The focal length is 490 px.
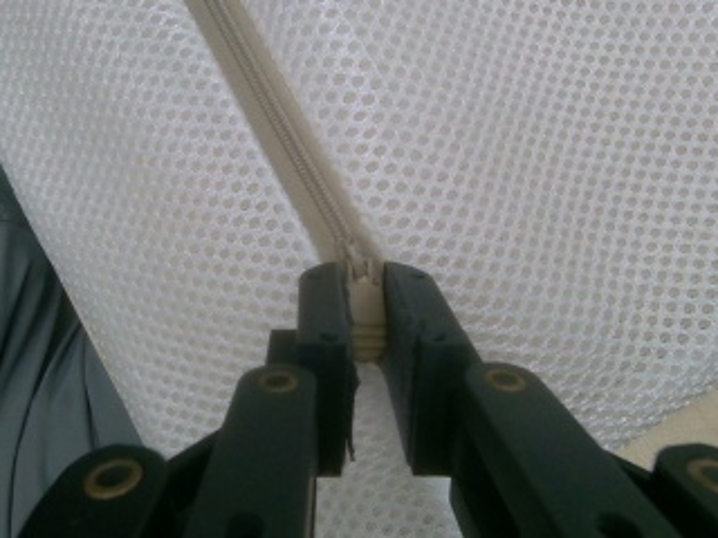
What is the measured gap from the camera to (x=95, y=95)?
0.392ft

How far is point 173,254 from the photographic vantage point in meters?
0.108

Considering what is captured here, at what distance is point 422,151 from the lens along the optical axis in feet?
0.400

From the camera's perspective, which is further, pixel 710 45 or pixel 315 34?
pixel 710 45

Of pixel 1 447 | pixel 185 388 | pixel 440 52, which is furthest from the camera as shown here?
pixel 1 447

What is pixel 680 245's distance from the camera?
0.455 feet

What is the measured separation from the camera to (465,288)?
118 millimetres

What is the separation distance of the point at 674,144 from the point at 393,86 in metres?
0.075

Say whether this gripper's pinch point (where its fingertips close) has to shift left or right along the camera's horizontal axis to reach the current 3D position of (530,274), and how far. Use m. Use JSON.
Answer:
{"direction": "right", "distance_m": 0.042}

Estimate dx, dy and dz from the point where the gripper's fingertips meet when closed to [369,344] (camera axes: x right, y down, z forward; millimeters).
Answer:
(3, 9, -12)

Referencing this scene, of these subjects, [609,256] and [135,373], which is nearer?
[135,373]

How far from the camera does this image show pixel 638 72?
143 millimetres

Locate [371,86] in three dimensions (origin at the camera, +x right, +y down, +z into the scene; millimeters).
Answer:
(3, -45, 120)

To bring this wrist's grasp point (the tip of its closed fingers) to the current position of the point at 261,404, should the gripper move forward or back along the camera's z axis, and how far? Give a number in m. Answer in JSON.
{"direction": "back", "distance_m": 0.050}

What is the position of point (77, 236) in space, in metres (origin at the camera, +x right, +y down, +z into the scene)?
(-0.075, -0.009, 0.123)

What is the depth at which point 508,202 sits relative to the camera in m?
0.124

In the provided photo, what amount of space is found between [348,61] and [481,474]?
0.314 ft

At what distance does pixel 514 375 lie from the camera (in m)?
0.072

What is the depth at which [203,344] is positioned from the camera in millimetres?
105

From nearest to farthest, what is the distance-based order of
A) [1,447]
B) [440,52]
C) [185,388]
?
[185,388], [440,52], [1,447]

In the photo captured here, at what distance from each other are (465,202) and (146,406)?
3.56 inches

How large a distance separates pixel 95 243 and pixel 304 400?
85 mm

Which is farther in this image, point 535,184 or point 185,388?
point 535,184

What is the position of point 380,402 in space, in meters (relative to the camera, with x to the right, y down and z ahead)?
(0.004, 0.028, 0.102)

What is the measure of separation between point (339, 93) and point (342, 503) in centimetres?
9.3

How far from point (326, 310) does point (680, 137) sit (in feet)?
0.362

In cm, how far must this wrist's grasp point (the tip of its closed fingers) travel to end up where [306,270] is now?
1.7
